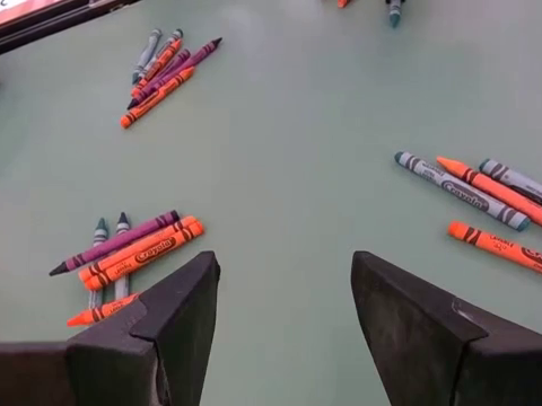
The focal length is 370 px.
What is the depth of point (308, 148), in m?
0.277
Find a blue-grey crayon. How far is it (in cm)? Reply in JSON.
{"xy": [501, 212], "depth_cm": 20.5}
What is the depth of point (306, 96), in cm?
31.1
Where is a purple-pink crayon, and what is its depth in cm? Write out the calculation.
Pixel: (163, 220)
Edges: (50, 273), (178, 213)
Span in the image = √((178 - 50)² + (273 - 213)²) = 141 px
Real span ≈ 9.5 cm
Depth = focal length · real span / span in the image = 370 · 9.5 / 141 = 24.9 cm
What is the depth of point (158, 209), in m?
0.282
